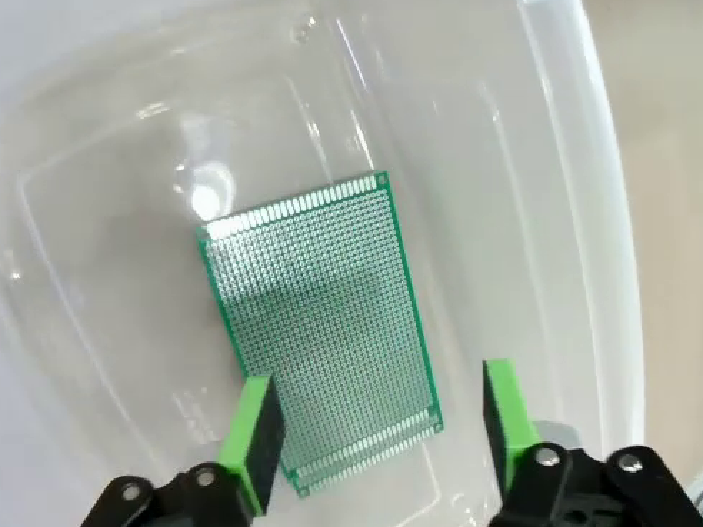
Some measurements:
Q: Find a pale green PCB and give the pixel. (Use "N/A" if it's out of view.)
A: (x=326, y=326)
